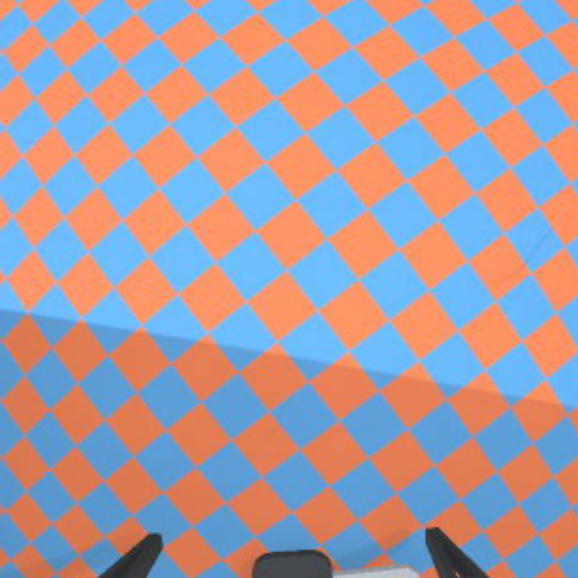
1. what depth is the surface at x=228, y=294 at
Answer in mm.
135 mm
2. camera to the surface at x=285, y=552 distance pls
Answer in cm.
13.1 cm
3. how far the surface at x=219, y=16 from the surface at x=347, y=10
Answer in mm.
37 mm
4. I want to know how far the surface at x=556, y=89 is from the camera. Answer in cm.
13.0 cm
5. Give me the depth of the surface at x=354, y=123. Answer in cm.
13.4 cm
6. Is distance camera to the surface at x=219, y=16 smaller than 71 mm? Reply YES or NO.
NO
